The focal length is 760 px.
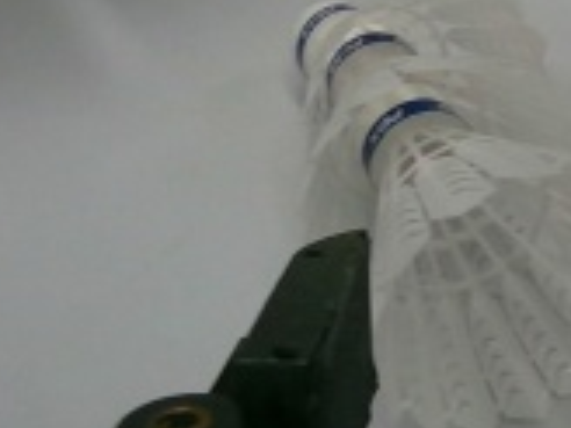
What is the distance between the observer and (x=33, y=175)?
0.241 metres

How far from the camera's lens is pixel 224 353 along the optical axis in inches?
7.12

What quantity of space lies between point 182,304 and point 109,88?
0.096 meters

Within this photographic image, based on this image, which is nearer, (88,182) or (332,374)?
(332,374)

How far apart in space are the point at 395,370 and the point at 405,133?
2.00 inches

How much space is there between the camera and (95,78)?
266 millimetres

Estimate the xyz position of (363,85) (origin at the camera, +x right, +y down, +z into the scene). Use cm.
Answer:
(1.9, -3.0, 17.7)

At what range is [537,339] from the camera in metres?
0.156

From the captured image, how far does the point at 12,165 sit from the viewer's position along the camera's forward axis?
246 mm

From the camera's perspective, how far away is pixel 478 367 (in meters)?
0.156

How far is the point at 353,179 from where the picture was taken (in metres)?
0.178

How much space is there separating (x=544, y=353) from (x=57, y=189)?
5.77 inches

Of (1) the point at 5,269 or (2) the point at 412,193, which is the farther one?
(1) the point at 5,269

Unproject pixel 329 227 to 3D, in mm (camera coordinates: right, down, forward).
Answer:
(12, 4, 197)

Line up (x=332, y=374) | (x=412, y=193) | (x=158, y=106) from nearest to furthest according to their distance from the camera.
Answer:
(x=332, y=374), (x=412, y=193), (x=158, y=106)

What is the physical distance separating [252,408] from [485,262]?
0.099 m

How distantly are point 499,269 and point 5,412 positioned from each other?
11.6 cm

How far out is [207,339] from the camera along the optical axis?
18.5 cm

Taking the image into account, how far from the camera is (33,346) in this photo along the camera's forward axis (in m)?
0.197

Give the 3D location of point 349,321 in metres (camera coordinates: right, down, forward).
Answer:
(0.008, 0.012, 0.088)

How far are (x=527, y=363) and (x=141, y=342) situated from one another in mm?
91

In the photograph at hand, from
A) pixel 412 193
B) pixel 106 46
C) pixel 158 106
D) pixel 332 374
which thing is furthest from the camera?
pixel 106 46

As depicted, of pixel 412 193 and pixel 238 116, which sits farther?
pixel 238 116
